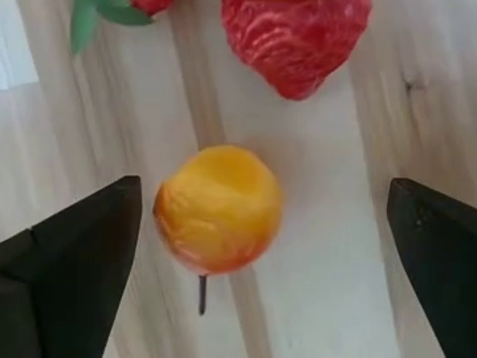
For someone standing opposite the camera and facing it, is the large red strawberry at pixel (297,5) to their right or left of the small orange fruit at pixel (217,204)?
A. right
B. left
B
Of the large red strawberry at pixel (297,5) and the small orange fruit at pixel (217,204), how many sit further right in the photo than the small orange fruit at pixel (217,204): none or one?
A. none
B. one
B
